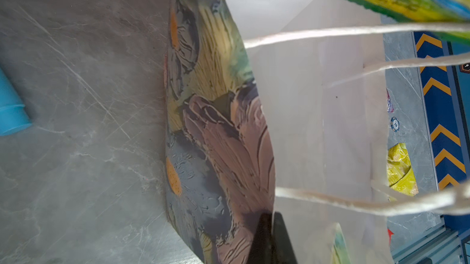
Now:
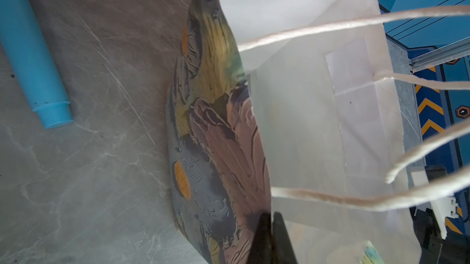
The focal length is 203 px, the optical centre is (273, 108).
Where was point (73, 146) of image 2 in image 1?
[39, 150]
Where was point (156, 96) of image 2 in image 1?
[124, 87]
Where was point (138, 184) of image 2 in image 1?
[117, 180]
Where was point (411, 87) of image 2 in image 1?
[410, 45]
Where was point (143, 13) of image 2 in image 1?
out of view
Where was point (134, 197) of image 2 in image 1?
[115, 194]
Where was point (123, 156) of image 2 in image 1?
[97, 154]
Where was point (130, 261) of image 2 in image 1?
[120, 254]
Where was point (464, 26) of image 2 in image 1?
out of view
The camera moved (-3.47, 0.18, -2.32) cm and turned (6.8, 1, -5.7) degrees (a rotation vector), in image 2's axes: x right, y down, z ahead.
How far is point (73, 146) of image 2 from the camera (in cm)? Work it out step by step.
Match in image 1: (39, 150)
Lens distortion: small
Without the rotation = (39, 150) rotated by (-6.8, -1, 5.7) degrees = (20, 152)
Shift in x = 20 − 73 = -53 px
Pixels from centre = 20 − 273 = -253 px
Depth = (focal length × move right − pixels from centre × move ahead) / shift = (203 × (-3.47) − (-253) × (-2.32)) / (-53) = (-704.41 − 586.96) / (-53) = -1291.37 / (-53) = 24.4 cm
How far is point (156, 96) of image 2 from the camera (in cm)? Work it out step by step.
Match in image 1: (124, 87)
Lens distortion: small
Without the rotation = (124, 87) rotated by (-6.8, -1, 5.7) degrees = (122, 96)
Shift in x = 122 − 156 = -34 px
Pixels from centre = 122 − 273 = -151 px
Depth = (focal length × move right − pixels from centre × move ahead) / shift = (203 × (-3.47) − (-151) × (-2.32)) / (-34) = (-704.41 − 350.32) / (-34) = -1054.73 / (-34) = 31.0 cm
